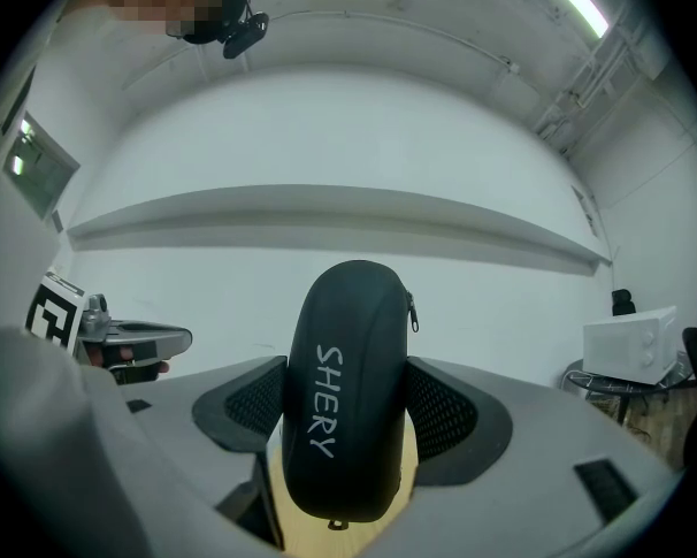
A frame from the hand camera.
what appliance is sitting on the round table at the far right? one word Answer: Microwave
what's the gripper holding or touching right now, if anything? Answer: It's holding a black zippered case between its two jaws.
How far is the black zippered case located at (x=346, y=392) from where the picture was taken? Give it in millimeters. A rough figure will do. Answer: 88
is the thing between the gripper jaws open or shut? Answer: Zipped shut
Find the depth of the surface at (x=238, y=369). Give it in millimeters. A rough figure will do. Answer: 80
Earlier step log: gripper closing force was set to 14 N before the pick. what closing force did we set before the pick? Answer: 14 N
